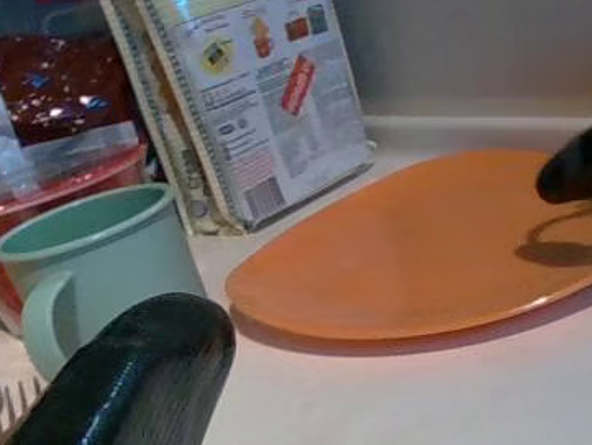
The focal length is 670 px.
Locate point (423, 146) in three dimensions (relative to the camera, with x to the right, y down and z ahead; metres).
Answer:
(0.102, -0.060, 0.529)

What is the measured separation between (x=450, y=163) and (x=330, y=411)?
25.9 centimetres

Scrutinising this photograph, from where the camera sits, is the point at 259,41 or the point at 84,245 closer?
the point at 84,245

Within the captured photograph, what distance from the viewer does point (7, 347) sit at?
0.43 meters

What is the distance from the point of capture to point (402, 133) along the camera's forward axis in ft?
1.79

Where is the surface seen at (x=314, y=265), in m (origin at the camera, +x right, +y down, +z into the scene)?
(0.011, 0.025, 0.381)

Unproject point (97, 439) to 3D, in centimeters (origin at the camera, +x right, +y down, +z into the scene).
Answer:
(-1.9, 2.1, 6.5)

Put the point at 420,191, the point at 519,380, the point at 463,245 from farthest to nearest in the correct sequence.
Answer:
the point at 420,191, the point at 463,245, the point at 519,380

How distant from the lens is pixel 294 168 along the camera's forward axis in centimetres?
50.3

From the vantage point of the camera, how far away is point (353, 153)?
53.5cm

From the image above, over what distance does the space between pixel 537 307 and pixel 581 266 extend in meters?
0.04

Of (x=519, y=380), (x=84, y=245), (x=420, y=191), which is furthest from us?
(x=420, y=191)

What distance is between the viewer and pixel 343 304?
32.6 centimetres

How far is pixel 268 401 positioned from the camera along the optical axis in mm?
280

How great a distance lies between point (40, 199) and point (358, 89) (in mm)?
294

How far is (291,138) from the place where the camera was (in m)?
0.50

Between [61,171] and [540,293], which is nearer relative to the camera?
[540,293]

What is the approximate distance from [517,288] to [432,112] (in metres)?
0.26

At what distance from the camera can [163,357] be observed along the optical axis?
7.7 cm

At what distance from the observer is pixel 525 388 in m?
0.24

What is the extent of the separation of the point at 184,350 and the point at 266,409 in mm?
200

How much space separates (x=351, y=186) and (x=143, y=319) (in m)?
0.44

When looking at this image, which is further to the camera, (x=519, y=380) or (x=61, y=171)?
(x=61, y=171)
